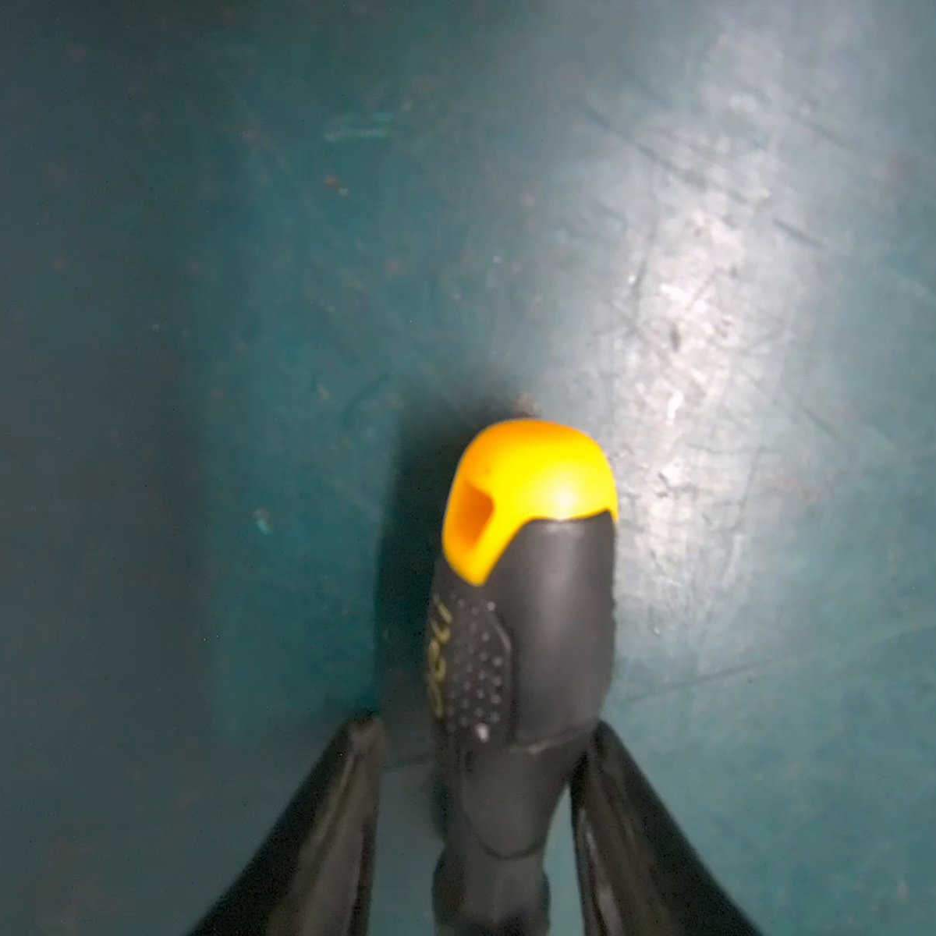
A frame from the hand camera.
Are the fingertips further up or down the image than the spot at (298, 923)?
up
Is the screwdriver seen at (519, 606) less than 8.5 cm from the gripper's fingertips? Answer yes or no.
yes
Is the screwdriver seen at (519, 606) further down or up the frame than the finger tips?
up
